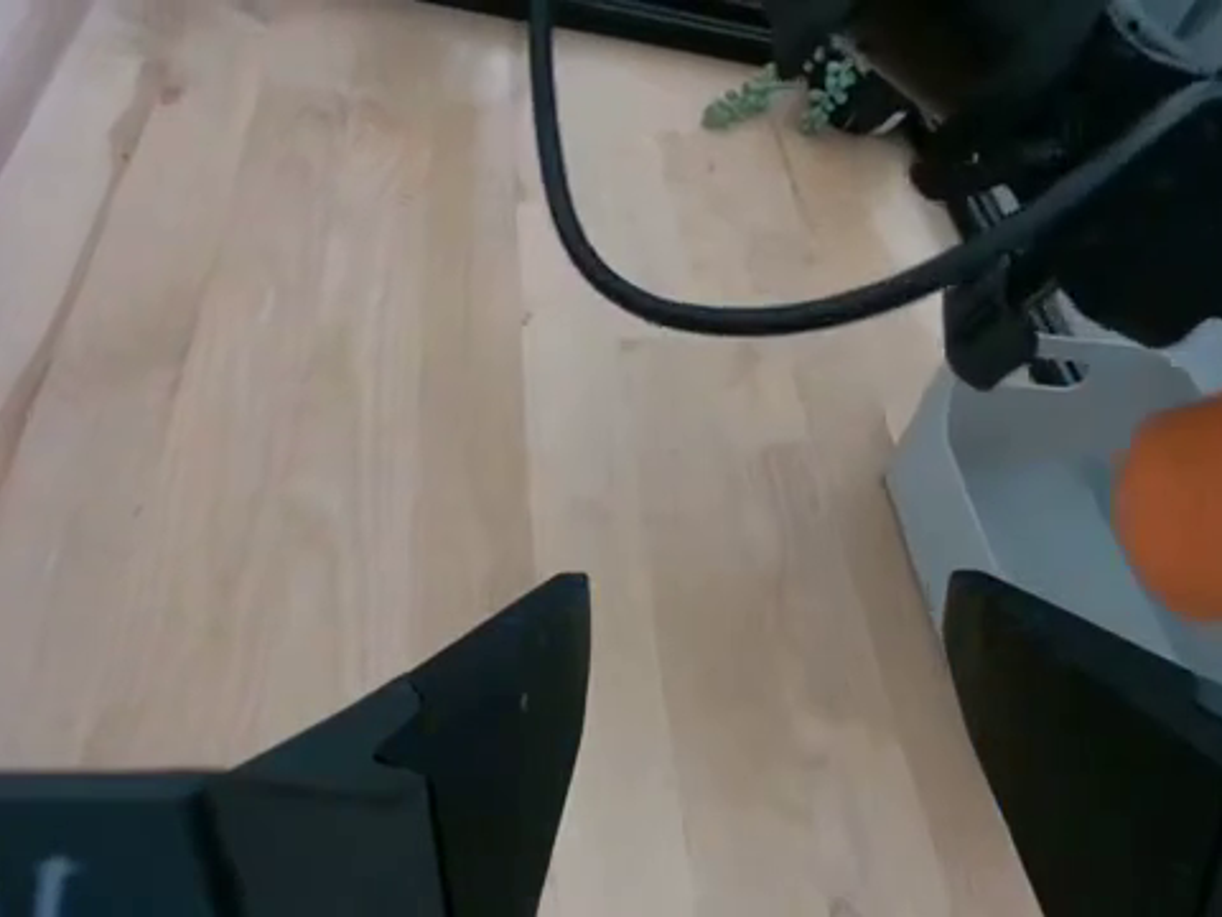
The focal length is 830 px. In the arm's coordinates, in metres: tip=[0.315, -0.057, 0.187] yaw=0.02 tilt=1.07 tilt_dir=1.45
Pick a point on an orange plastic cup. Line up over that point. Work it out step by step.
Orange plastic cup: pixel (1187, 500)
Where the gripper would land: (562, 914)
Offset right in the picture: about 0.173 m
Offset up in the picture: about 0.102 m
Picture right, in the arm's axes = (cos(yaw), sin(yaw)) = (cos(0.02), sin(0.02)) = (1.000, 0.020)
Picture up, in the arm's axes = (-sin(yaw), cos(yaw)) = (-0.020, 1.000)
Move = offset right * picture right + offset up * picture up = 0.173 * (1.000, 0.020) + 0.102 * (-0.020, 1.000) = (0.171, 0.105) m
Target = tip + move = (0.315, -0.057) + (0.171, 0.105) = (0.486, 0.048) m
Distance to move = sqrt(0.171^2 + 0.105^2) = 0.201 m
Lined up already (within 0.02 m)? 0.201 >= 0.02, so no
